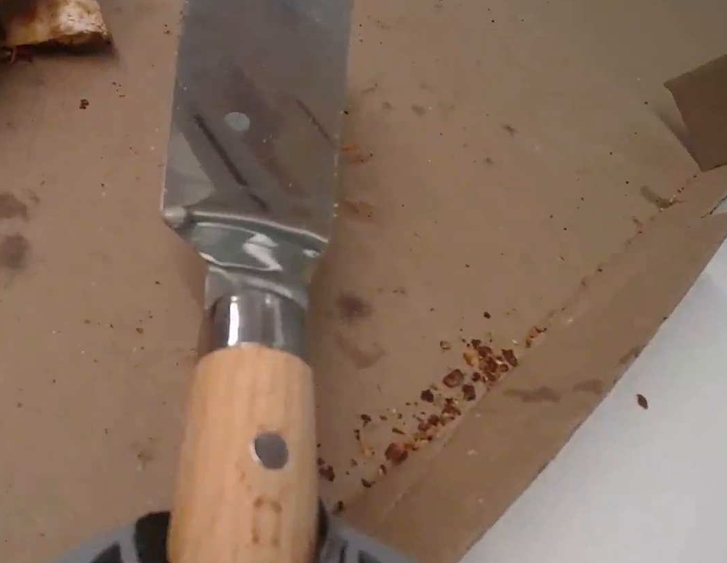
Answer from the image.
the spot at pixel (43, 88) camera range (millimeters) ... 212
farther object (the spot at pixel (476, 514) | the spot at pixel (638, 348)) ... spot at pixel (638, 348)
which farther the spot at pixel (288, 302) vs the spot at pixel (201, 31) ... spot at pixel (201, 31)
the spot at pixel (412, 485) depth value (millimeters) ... 166
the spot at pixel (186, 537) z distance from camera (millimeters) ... 93
